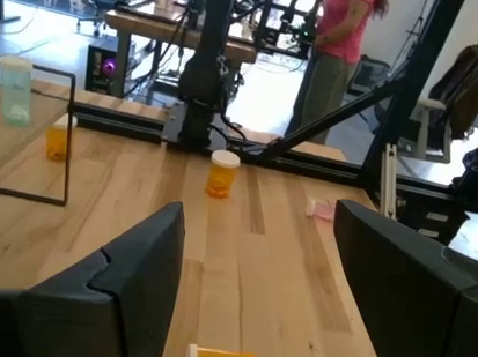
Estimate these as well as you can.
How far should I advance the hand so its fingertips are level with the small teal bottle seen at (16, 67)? 9.5 inches
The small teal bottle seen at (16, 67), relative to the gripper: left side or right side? left
